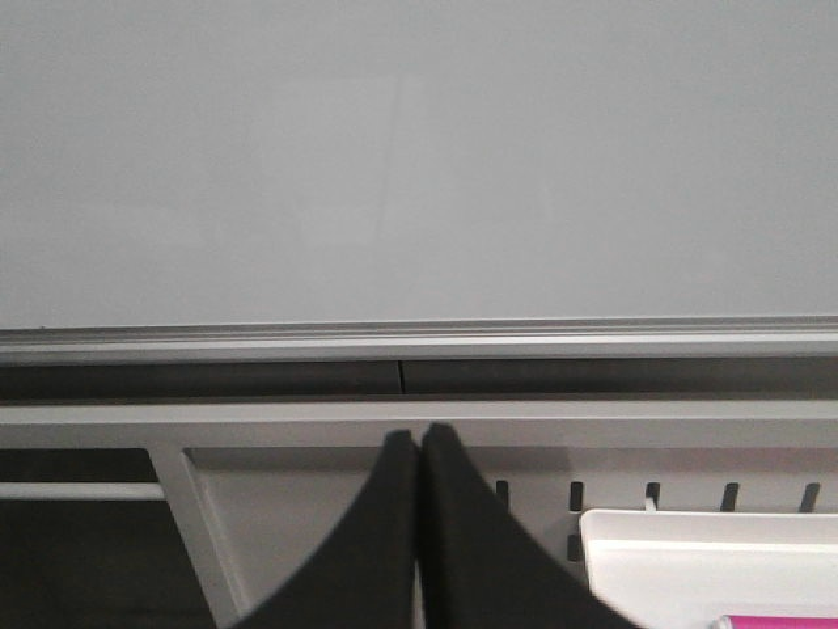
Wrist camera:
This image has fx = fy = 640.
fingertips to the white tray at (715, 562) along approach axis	18.0 centimeters
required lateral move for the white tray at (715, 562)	right
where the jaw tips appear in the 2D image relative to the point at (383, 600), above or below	above
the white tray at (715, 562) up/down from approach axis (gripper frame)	down 18.7 centimeters
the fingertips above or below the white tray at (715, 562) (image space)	above
